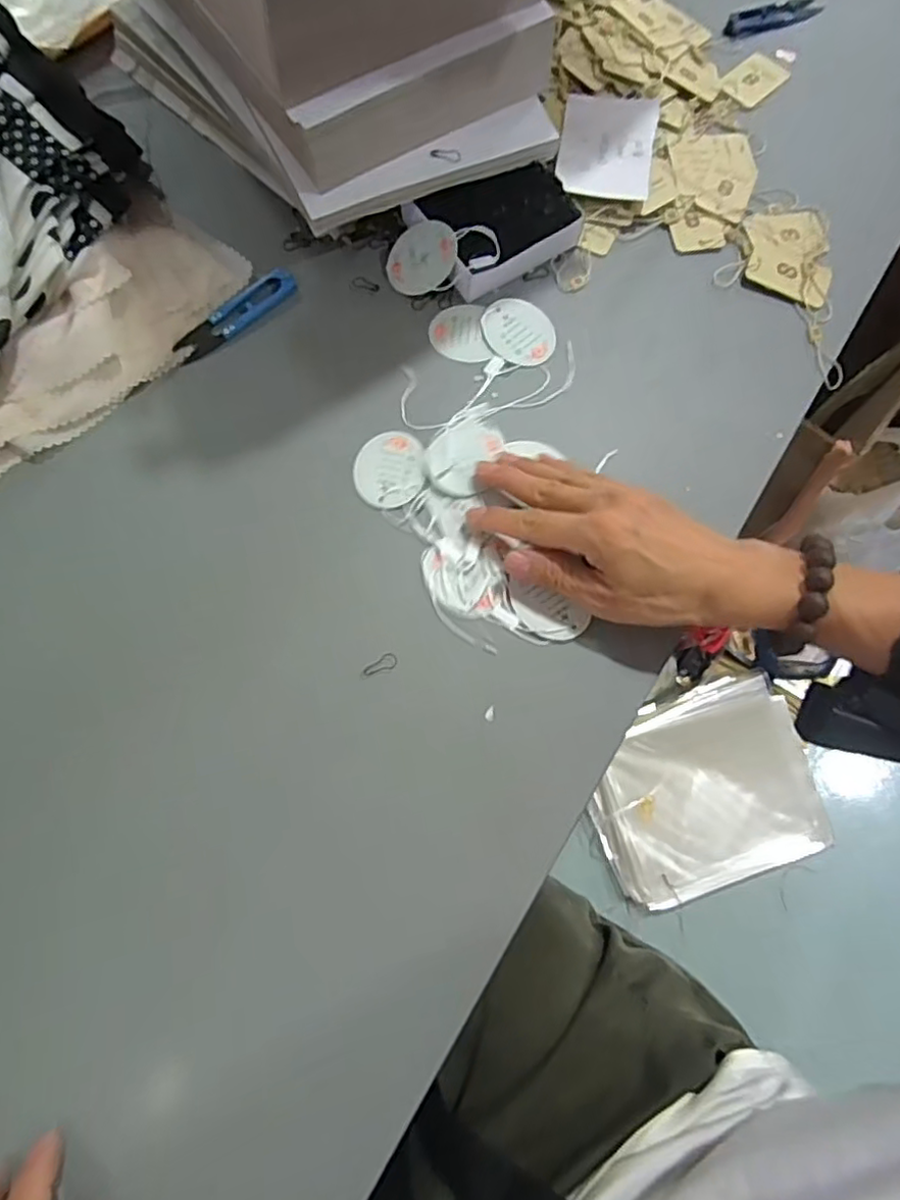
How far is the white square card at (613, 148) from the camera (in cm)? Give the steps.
Edges: (613, 96), (598, 199)
True size ≈ 8.3 cm
Size in pixels = √((613 − 598)² + (199 − 96)²) = 104 px
Focal length ≈ 620 px
Depth = focal length × true size ÷ size in pixels = 620 × 8.3 ÷ 104 = 49.5 cm
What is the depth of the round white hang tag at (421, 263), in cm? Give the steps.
Edges: (423, 219), (423, 296)
True size ≈ 5.7 cm
Size in pixels = 296 − 219 = 77 px
Depth = focal length × true size ÷ size in pixels = 620 × 5.7 ÷ 77 = 45.9 cm
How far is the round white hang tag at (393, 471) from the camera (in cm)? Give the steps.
Edges: (390, 431), (389, 511)
True size ≈ 5.5 cm
Size in pixels = √((390 − 389)² + (511 − 431)²) = 80 px
Depth = focal length × true size ÷ size in pixels = 620 × 5.5 ÷ 80 = 42.6 cm
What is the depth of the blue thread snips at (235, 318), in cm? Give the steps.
Edges: (182, 361), (296, 281)
True size ≈ 10.2 cm
Size in pixels = √((296 − 182)² + (361 − 281)²) = 139 px
Depth = focal length × true size ÷ size in pixels = 620 × 10.2 ÷ 139 = 45.5 cm
